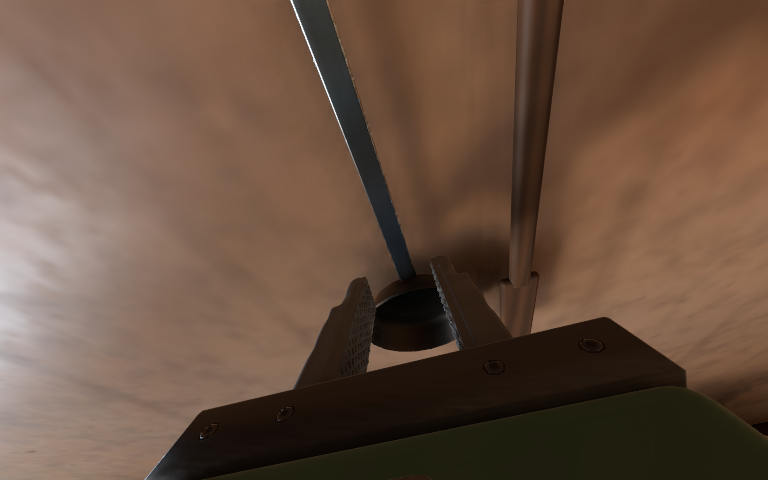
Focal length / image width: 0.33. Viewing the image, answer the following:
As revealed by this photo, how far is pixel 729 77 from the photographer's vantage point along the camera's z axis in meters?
0.17

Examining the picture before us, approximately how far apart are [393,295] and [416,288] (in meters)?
0.02

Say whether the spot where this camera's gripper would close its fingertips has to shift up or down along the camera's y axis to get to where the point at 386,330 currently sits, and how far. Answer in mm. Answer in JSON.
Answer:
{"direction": "down", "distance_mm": 59}

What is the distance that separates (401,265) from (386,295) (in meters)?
0.03

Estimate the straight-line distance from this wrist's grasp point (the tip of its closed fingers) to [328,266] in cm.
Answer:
8.1

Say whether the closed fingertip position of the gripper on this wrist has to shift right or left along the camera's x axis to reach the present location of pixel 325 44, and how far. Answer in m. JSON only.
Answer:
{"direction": "left", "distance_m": 0.036}

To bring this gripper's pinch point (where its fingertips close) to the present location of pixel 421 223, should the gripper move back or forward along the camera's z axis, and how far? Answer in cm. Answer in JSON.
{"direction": "forward", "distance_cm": 3.4}

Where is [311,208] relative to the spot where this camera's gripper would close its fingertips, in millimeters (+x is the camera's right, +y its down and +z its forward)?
(-63, -51, 13)

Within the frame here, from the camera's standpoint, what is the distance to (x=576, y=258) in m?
0.27

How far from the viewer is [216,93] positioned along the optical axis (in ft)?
0.47

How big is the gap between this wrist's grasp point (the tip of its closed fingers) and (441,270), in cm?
3.8

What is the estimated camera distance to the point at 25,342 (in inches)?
10.21

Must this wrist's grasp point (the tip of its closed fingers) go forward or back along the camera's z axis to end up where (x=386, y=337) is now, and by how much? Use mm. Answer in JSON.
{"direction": "forward", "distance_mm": 83}

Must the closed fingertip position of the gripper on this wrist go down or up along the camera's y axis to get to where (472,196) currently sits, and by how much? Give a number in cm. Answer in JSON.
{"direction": "up", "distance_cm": 6.1}

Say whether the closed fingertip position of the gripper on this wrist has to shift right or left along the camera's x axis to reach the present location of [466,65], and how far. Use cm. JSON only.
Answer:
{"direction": "right", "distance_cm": 3.1}

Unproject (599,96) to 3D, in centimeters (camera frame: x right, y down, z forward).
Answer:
(12.9, -8.6, 16.6)

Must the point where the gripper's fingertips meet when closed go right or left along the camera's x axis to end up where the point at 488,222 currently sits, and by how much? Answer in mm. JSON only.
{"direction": "right", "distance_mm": 72}

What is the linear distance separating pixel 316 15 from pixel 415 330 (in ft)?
0.84

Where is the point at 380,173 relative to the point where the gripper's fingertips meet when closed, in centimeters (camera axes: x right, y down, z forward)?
(-1.4, -6.6, -2.7)

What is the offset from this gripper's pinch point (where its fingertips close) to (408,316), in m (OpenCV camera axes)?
(0.012, 0.047, 0.094)
